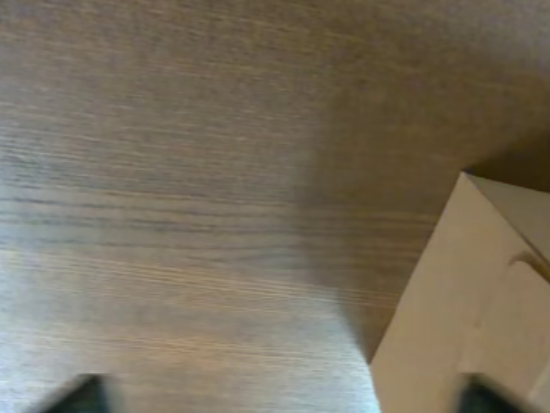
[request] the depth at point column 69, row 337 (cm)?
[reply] 27.3 cm
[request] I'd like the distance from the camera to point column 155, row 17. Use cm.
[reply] 19.7 cm
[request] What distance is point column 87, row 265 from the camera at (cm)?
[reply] 25.0 cm
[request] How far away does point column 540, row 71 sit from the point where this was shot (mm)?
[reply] 212 mm
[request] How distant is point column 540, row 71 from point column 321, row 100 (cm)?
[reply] 9.6 cm
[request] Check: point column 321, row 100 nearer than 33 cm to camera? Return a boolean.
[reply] true
